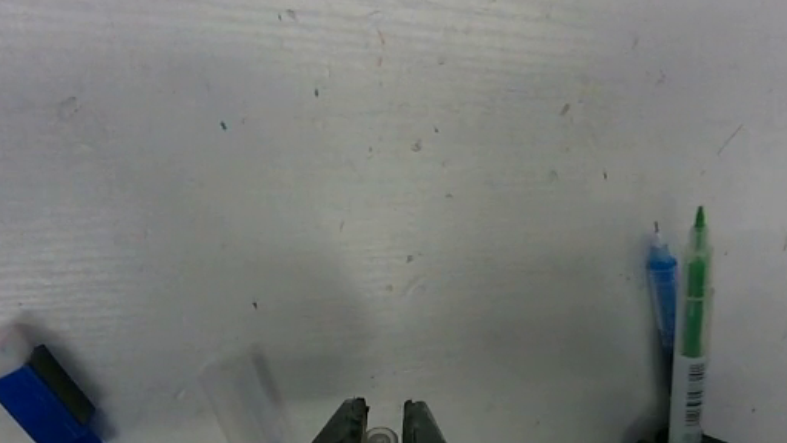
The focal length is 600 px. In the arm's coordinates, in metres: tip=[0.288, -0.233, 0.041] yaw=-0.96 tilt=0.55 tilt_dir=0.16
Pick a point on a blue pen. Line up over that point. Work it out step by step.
Blue pen: at (660, 265)
Spot straight below the gripper: (368, 355)
Offset right in the image: about 0.096 m
Offset up in the image: about 0.022 m
Image right, in the arm's axes = (cos(yaw), sin(yaw)) = (cos(-0.96), sin(-0.96)) = (0.574, -0.819)
Image up, in the arm's axes = (-sin(yaw), cos(yaw)) = (0.819, 0.574)
Move = offset right * image right + offset up * image up = 0.096 * (0.574, -0.819) + 0.022 * (0.819, 0.574) = (0.073, -0.066) m
Goal = tip + move = (0.288, -0.233) + (0.073, -0.066) = (0.361, -0.299) m
Length of the move = sqrt(0.073^2 + (-0.066)^2) = 0.098 m
Already lined up (within 0.02 m)? 0.098 >= 0.02, so no
